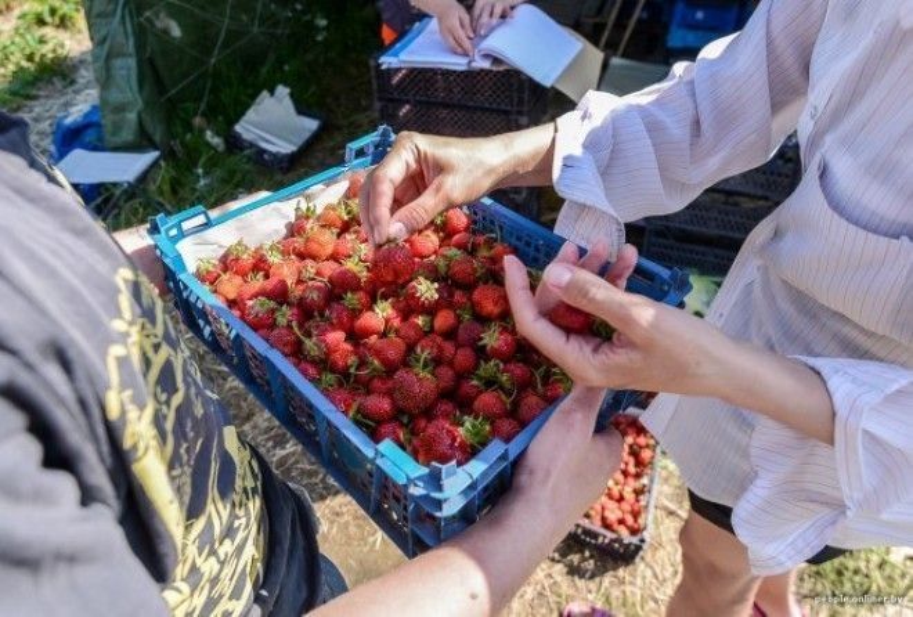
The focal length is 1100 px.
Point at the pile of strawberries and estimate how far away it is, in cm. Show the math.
Pixel: (396, 328)
Opposite edges: (230, 248), (554, 400)
Apparent span = sqrt((554 - 230)^2 + (400 - 248)^2) = 358 px
True span ≈ 37.2 cm
Distance = focal length * true span / apparent span = 1100 * 37.2 / 358 = 114.3 cm
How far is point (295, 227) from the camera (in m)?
1.276
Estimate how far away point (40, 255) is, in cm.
67.3
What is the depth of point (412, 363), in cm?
112.2
